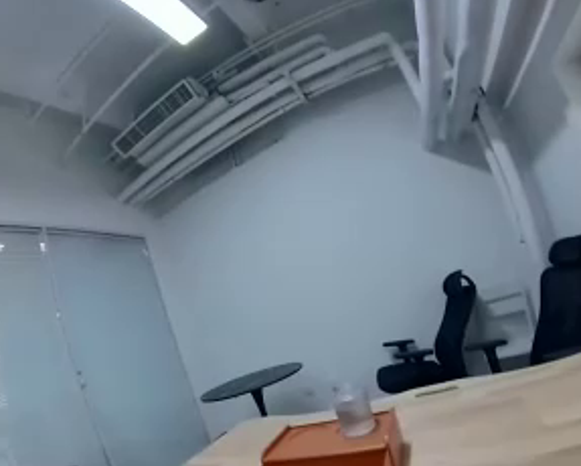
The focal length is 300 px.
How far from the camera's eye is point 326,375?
93.22 inches

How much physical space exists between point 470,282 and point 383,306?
0.69 meters

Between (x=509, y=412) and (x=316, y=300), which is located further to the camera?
(x=316, y=300)

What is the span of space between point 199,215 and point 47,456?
97.45 inches

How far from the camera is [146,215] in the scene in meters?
3.13

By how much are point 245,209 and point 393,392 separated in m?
2.01

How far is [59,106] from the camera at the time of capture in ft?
7.42

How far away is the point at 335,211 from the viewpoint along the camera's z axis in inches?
101.89

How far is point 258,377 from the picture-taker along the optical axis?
1.96 meters

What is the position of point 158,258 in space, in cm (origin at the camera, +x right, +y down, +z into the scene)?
(-134.3, 20.9, 300.9)

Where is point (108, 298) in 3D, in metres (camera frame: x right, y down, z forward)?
(-1.551, 0.480, 2.320)

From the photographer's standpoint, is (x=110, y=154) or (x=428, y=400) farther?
(x=110, y=154)

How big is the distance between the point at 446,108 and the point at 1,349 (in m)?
3.33

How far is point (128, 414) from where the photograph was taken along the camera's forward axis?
1917 mm

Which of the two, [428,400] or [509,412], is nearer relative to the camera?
[509,412]

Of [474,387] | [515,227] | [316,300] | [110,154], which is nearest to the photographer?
[474,387]

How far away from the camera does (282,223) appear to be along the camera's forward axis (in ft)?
8.98

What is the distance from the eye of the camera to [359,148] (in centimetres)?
260.7

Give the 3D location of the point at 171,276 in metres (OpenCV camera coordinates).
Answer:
(-1.234, 0.406, 3.030)

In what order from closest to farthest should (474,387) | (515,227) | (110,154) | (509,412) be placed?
(509,412), (474,387), (515,227), (110,154)

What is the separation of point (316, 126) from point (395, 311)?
1.70 m

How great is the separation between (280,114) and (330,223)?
1.17 metres

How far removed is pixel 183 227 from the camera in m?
3.14
